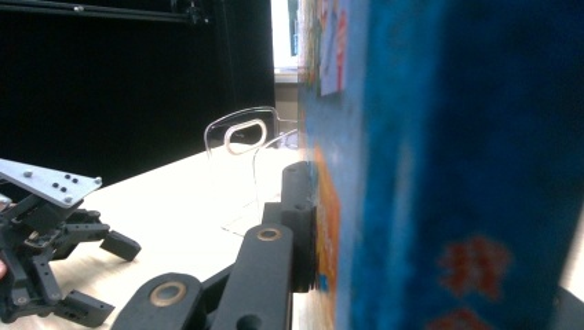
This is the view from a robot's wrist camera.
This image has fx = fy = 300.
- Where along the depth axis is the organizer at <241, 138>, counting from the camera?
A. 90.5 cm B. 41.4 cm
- B
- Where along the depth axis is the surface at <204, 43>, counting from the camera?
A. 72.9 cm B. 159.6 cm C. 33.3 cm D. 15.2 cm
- B
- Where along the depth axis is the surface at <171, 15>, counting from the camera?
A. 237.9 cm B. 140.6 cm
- B
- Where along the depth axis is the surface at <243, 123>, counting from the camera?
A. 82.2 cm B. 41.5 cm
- B
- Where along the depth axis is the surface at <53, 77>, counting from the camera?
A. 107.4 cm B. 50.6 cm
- A
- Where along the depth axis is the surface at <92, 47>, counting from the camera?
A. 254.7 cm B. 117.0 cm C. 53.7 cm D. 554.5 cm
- B
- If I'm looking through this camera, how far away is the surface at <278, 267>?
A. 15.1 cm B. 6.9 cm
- B
